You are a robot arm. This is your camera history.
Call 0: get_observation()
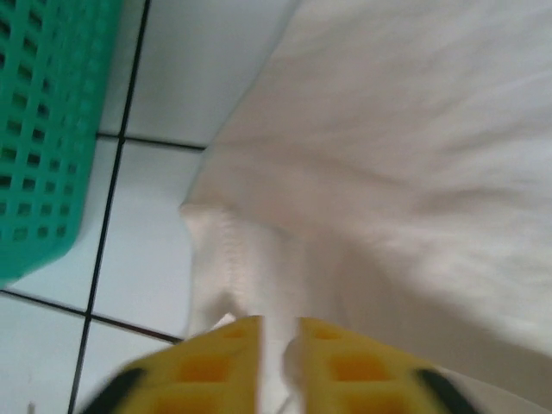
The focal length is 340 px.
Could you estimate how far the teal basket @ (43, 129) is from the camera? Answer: From the lens, the teal basket @ (43, 129) is about 15 cm away.
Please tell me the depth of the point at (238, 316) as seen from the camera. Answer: Measured from the camera, the point at (238, 316) is 17 cm away.
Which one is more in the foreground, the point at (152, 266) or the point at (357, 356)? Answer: Between the point at (152, 266) and the point at (357, 356), the one closer to the camera is the point at (357, 356).
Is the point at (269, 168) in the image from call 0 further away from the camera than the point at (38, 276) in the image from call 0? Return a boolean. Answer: False
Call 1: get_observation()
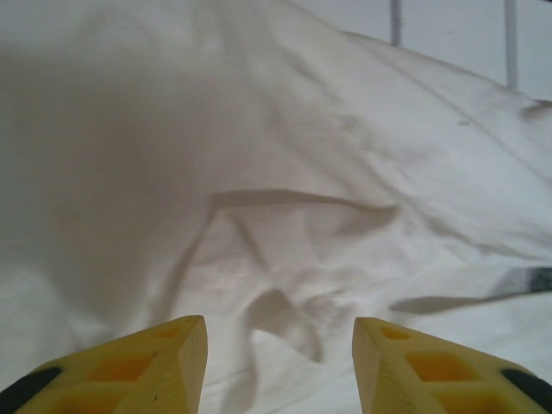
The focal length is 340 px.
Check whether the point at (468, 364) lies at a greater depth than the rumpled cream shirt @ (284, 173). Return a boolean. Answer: False
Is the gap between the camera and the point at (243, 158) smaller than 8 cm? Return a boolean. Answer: False
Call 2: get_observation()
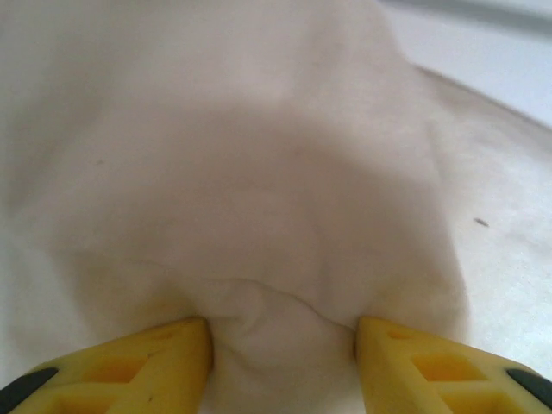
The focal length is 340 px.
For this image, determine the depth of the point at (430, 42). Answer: The point at (430, 42) appears at a camera distance of 10 cm.
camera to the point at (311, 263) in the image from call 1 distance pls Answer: Along the camera's viewing axis, the point at (311, 263) in the image from call 1 is 18 cm out.
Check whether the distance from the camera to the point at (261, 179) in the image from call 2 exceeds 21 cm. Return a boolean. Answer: False
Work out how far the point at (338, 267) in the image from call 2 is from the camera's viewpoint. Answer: Seen from the camera, the point at (338, 267) in the image from call 2 lies at a depth of 9 cm.
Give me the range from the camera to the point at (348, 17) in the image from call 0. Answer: The point at (348, 17) in the image from call 0 appears at a camera distance of 17 cm.
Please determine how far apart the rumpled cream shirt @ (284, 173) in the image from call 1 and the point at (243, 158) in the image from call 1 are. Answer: A straight line from the rumpled cream shirt @ (284, 173) in the image from call 1 to the point at (243, 158) in the image from call 1 would be 2 cm long.
